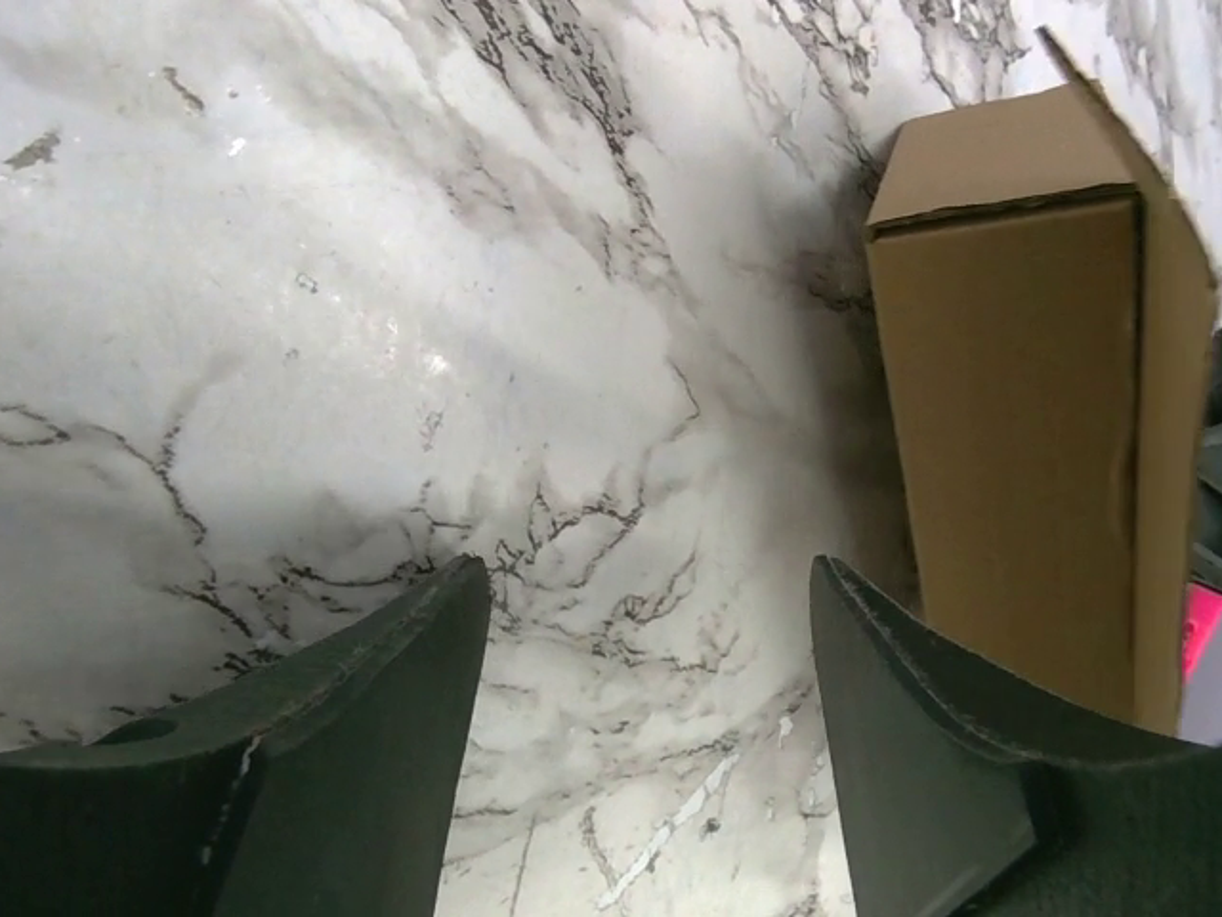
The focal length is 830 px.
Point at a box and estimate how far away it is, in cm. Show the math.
Position in the image: (1039, 268)
Edge pixels: (895, 415), (1205, 368)
Size in the image = sqrt((1205 - 895)**2 + (415 - 368)**2) = 314 px
Real size ~ 6.0 cm
Distance = focal length * real size / size in the image = 830 * 6.0 / 314 = 15.9 cm
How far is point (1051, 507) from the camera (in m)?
0.18
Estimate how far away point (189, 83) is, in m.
0.11
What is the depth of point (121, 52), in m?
0.10
